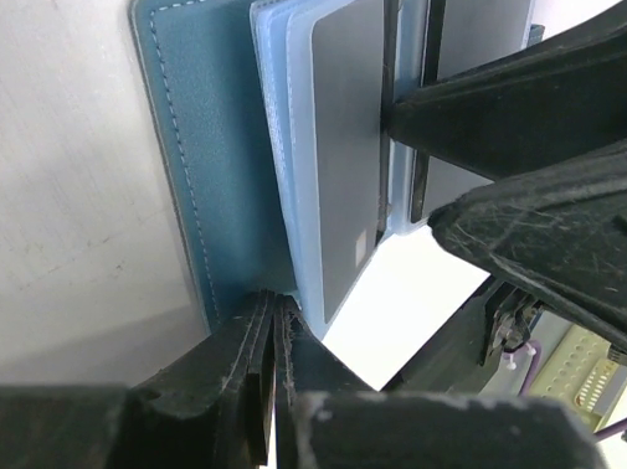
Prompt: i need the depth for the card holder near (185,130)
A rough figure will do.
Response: Approximately 11 centimeters.

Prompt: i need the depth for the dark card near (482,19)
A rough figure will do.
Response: Approximately 17 centimeters.

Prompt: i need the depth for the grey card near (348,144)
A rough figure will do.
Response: Approximately 13 centimeters.

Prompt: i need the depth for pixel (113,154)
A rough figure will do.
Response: Approximately 10 centimeters.

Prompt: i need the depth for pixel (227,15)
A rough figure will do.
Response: Approximately 10 centimeters.

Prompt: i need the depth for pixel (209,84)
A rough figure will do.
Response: Approximately 11 centimeters.

